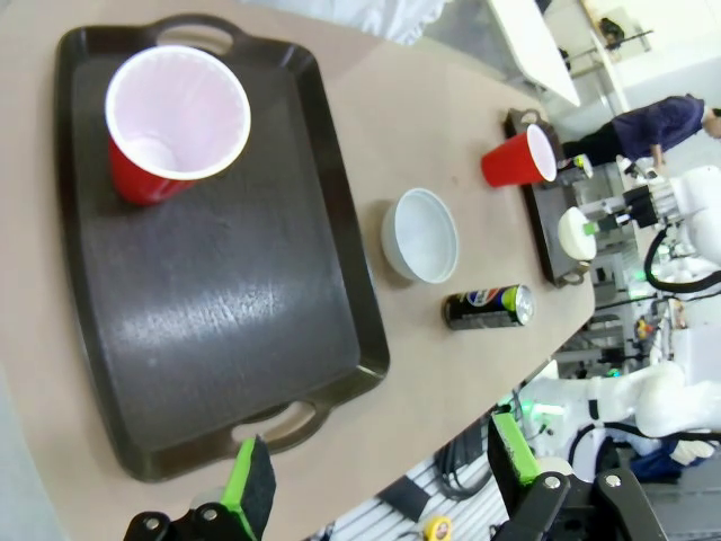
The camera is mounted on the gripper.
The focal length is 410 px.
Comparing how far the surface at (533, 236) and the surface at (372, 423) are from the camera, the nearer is the surface at (372, 423).
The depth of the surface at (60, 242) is 26.2 cm.
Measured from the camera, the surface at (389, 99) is 53.6 cm away.
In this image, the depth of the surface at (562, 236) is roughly 79.3 cm.
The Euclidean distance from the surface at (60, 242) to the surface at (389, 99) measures 45.2 cm.
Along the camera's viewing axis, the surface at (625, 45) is 282.5 cm out.
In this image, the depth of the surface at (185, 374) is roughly 32.2 cm.
